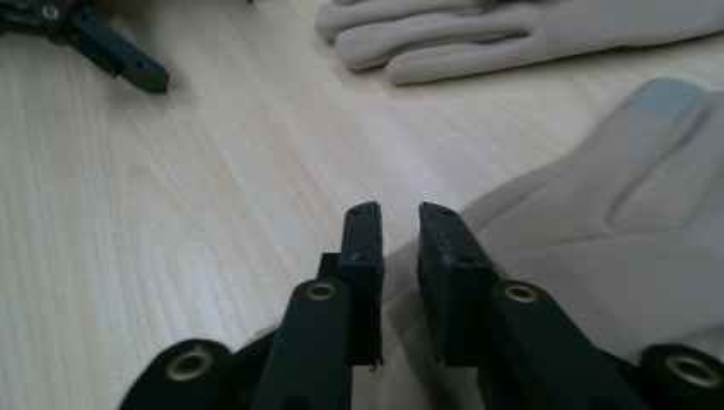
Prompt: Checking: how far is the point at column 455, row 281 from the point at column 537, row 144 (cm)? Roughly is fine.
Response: The distance is about 10 cm.

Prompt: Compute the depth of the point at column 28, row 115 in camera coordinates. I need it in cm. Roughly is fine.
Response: Approximately 20 cm.

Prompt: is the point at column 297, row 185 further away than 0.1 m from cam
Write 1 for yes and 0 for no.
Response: 1

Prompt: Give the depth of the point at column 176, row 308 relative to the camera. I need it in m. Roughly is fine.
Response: It's roughly 0.14 m from the lens.

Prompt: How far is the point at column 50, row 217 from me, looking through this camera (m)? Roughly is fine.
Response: Roughly 0.17 m.

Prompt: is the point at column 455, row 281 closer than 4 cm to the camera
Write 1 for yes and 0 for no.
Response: 0

